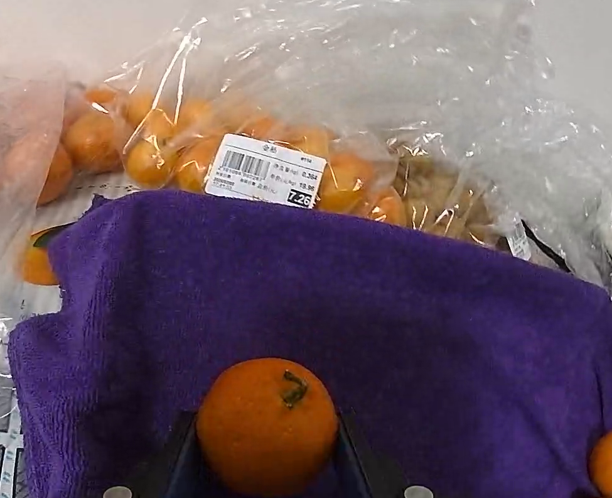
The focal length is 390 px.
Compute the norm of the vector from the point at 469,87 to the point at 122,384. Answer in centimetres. 28.8
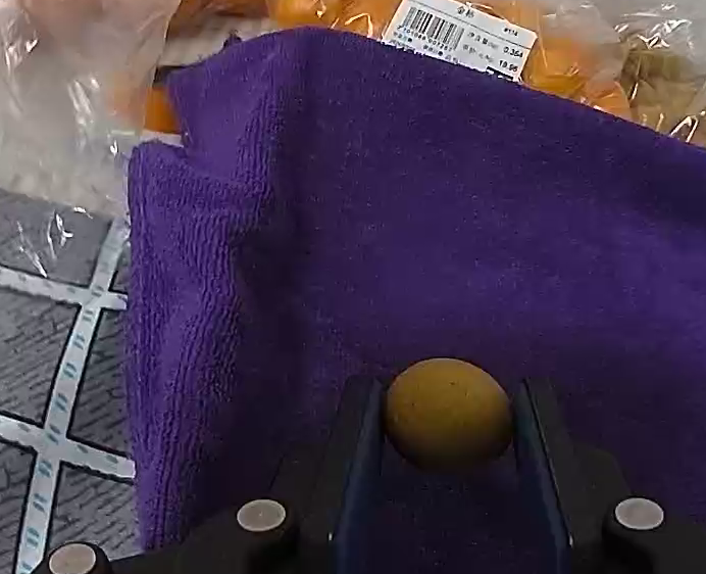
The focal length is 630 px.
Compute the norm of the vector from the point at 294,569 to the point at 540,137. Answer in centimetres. 16.8
